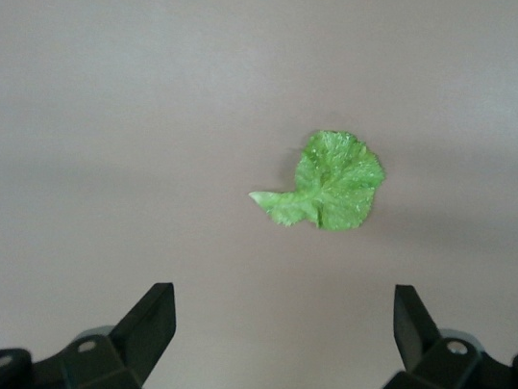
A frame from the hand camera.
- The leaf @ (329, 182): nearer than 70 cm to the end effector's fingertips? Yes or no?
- yes
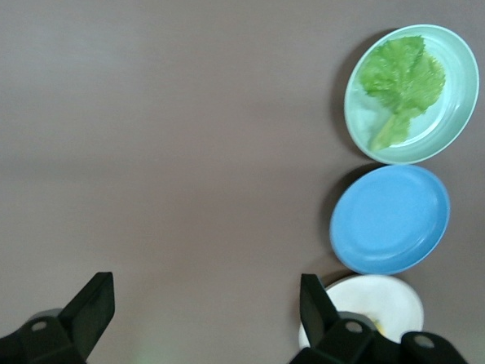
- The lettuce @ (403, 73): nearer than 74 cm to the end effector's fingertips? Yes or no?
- yes
